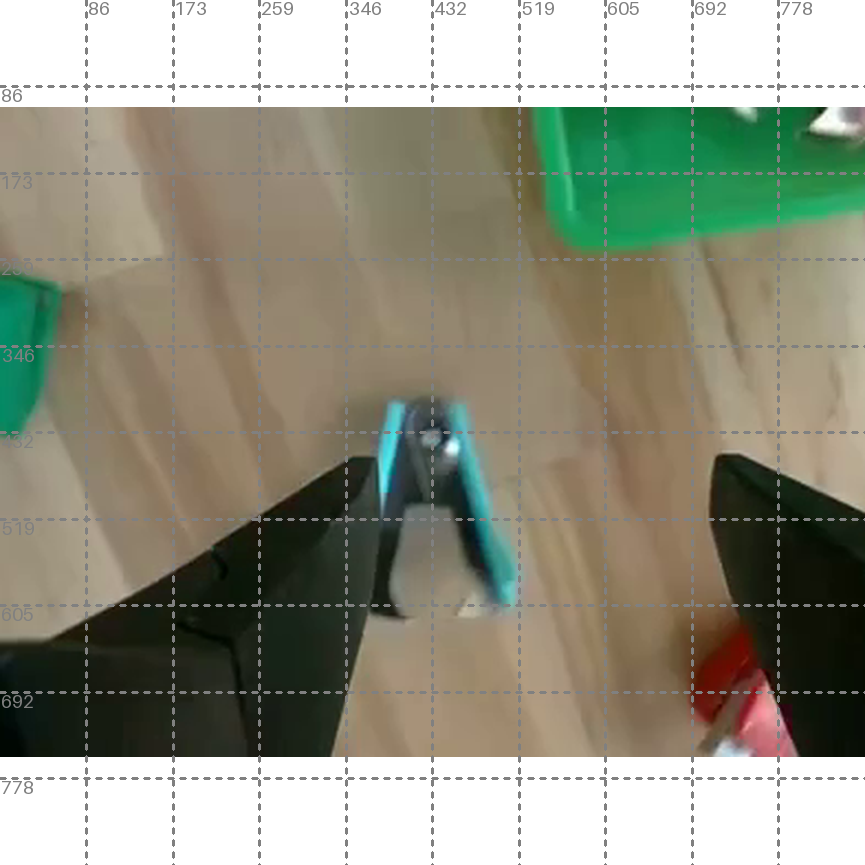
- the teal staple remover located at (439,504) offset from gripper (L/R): 2.3 cm to the left
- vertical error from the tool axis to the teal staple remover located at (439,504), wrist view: 4.2 cm down
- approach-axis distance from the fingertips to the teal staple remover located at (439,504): 6.2 cm
